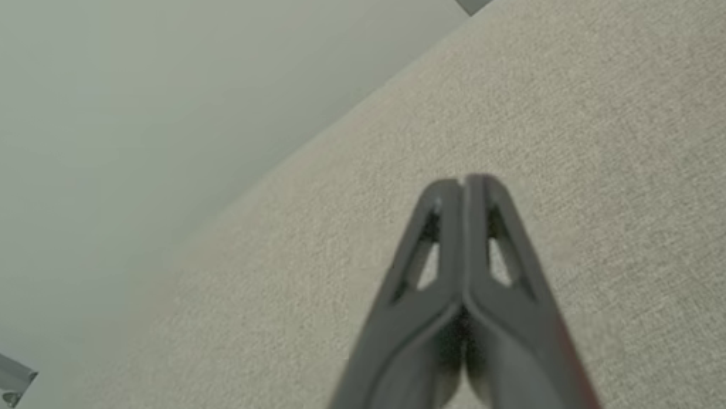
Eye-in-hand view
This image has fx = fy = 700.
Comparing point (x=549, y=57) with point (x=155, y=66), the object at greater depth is point (x=155, y=66).
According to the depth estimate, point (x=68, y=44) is 73 cm from the camera.
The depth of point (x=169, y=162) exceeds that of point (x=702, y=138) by 56 cm.
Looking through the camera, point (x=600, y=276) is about 26 cm away.
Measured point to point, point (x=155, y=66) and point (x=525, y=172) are 52 cm apart.
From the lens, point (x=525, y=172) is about 33 cm away.
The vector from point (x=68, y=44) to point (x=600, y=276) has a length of 64 cm.
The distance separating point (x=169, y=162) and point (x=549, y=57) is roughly 55 cm.
